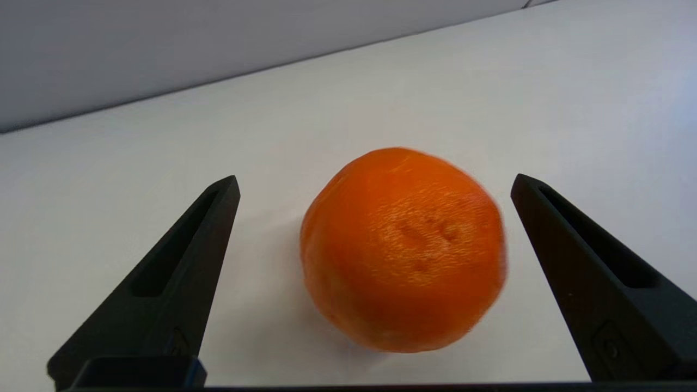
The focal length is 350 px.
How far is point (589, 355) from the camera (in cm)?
8.1
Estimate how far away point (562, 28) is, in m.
0.29
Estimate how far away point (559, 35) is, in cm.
28.7
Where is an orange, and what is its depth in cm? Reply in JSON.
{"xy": [403, 248], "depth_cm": 10.4}
